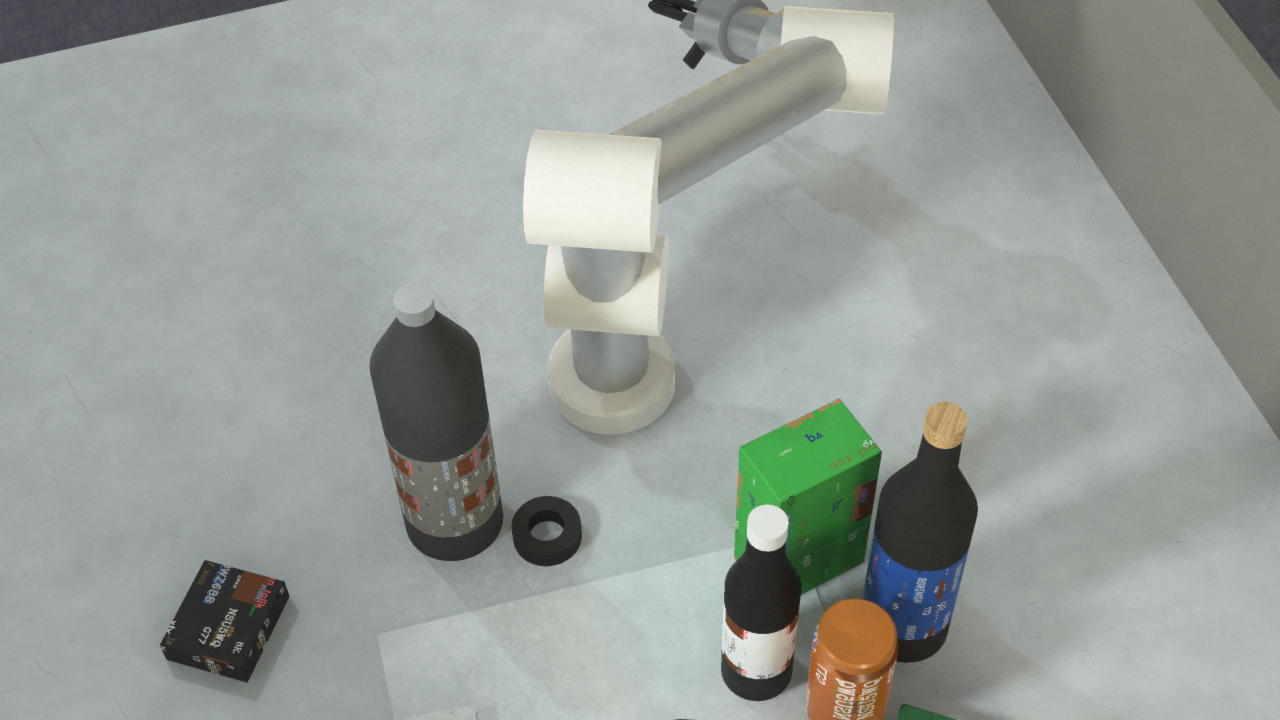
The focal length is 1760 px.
Prompt: What's the distance from my viewpoint to the bottle at (x=923, y=537), in m? Leave out the unit.
Response: 1.33

Prompt: Estimate the distance between the camera and the jar at (x=852, y=662). [m] Leave out the unit.
Response: 1.34

Prompt: Determine whether pixel (x=742, y=56) is positioned farther from the camera than pixel (x=874, y=542).
Response: yes

Prompt: Find the distance between the box at (x=813, y=490) and the camera. [m] Leave out the unit.
Response: 1.39

Prompt: Tell me the distance between the camera and pixel (x=675, y=42). [m] Leave out the unit.
Response: 1.95

Prompt: Give me the difference in range between pixel (x=224, y=119) and pixel (x=431, y=529), the first being farther. [m] Leave out the unit.
Response: 0.38

Prompt: Is pixel (x=979, y=499) less than 4 m from the camera?
Response: yes

Prompt: For this image, determine the depth of pixel (x=779, y=691). [m] Leave out the unit.
Response: 1.46

